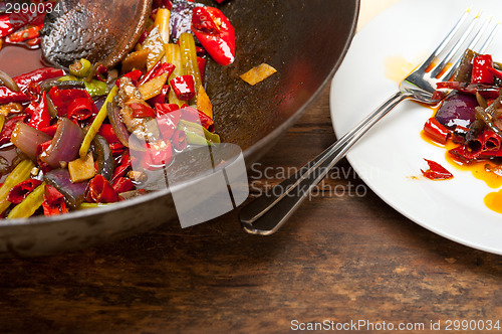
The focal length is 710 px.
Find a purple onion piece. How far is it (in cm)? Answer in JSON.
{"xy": [63, 144], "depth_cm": 37.5}
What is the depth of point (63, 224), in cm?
29.2
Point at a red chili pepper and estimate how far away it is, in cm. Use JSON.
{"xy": [214, 33], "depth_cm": 44.5}
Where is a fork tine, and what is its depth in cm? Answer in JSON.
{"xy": [458, 46], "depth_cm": 44.1}
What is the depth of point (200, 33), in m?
0.45
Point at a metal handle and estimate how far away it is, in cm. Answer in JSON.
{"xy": [305, 178], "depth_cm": 37.4}
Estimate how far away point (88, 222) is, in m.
0.30
